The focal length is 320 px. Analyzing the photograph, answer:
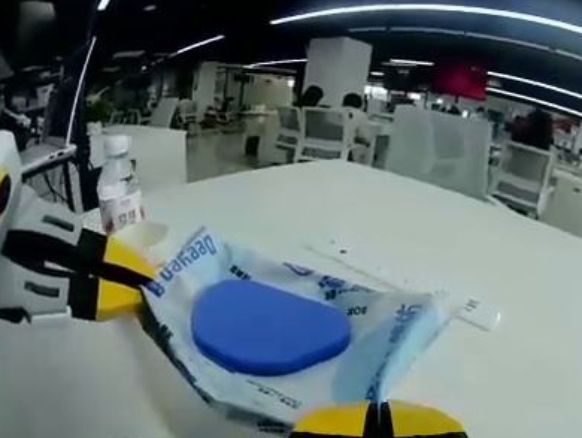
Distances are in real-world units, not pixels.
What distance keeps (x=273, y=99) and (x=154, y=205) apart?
16.430 feet

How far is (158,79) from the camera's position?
497.1 cm

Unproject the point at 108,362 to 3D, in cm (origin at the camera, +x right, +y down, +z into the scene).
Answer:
(-18.6, 12.4, 24.8)

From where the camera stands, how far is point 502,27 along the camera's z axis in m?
3.078

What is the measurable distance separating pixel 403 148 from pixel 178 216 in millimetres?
1052

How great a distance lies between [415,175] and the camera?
130.9cm

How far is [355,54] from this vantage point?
14.408 feet

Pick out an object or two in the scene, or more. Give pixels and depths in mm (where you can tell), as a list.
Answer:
- white power strip (409,283): 382 mm
- clear plastic bottle (124,199)

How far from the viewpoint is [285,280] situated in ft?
0.753

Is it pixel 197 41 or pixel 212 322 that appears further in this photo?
pixel 197 41

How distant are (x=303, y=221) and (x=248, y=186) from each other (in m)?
0.263

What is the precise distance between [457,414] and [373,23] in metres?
5.157

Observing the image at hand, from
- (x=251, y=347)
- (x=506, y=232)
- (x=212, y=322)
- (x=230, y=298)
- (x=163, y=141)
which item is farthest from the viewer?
(x=163, y=141)

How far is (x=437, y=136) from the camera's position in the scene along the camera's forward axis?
4.133 feet

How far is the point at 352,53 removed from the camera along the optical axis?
437.7 cm

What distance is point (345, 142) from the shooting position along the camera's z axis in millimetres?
2711

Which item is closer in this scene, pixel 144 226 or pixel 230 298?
pixel 230 298

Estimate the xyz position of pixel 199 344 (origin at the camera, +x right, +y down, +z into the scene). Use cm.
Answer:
(-5.5, 6.7, 16.5)
